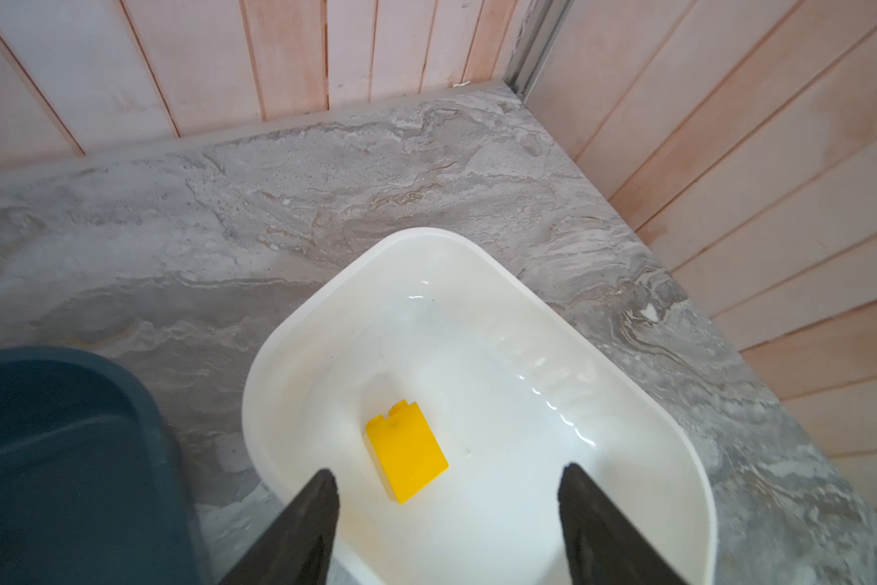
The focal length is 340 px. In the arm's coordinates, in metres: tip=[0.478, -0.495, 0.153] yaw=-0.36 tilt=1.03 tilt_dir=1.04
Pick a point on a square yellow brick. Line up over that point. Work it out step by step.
Square yellow brick: at (405, 445)
Going straight down, the gripper lands at: (383, 502)
Error right in the picture ≈ 0.006 m
Error up in the picture ≈ 0.024 m
Picture right, in the arm's axes = (cos(yaw), sin(yaw)) = (cos(-0.36), sin(-0.36)) = (0.936, -0.352)
Picture up, in the arm's axes = (-sin(yaw), cos(yaw)) = (0.352, 0.936)
Move = error right × picture right + error up × picture up = 0.006 × (0.936, -0.352) + 0.024 × (0.352, 0.936) = (0.014, 0.020) m
Target = tip + move = (0.478, -0.495) + (0.014, 0.020) = (0.492, -0.475) m
Length of the move = √(0.014² + 0.020²) = 0.024 m
Lined up before moving (within 0.02 m)? 0.024 ≥ 0.02, so no
